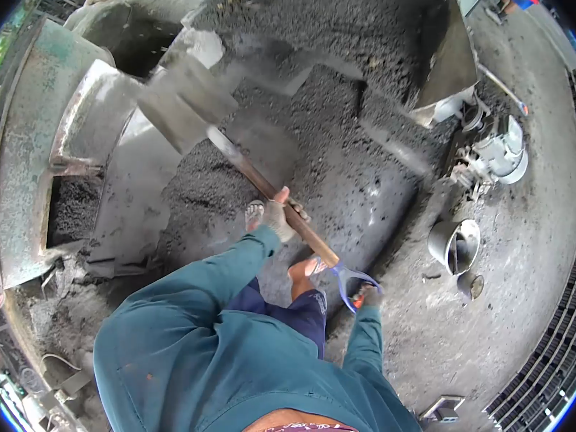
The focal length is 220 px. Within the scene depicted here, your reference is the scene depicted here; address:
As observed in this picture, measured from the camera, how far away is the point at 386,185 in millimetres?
1183

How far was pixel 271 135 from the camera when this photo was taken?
1.228m

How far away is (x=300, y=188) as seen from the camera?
125.3 cm

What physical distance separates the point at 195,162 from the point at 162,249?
645 mm

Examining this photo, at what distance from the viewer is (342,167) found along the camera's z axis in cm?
120.3

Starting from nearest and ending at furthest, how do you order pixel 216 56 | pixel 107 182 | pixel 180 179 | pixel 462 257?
pixel 107 182
pixel 462 257
pixel 216 56
pixel 180 179

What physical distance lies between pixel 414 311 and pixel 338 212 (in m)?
0.746

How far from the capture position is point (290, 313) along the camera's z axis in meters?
0.666

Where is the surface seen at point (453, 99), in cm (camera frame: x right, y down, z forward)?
(78.4, -55.3, 71.7)

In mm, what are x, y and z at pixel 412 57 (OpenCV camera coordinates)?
(274, -348, 336)

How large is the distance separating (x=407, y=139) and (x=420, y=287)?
2.680 ft

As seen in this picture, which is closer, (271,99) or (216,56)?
(216,56)

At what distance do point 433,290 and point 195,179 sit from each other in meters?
1.548

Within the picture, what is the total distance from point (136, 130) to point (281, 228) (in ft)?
2.699

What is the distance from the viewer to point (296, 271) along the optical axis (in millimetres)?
1167

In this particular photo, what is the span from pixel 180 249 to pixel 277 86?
4.001ft

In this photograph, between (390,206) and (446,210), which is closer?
(446,210)

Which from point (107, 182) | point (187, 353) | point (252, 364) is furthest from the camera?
point (107, 182)

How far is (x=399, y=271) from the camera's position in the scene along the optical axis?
1011mm

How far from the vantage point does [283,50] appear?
98.1cm

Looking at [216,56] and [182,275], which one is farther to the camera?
[216,56]

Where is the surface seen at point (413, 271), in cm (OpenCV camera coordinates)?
(66.2, 28.9, 100.9)

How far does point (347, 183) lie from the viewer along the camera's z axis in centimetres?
121.4
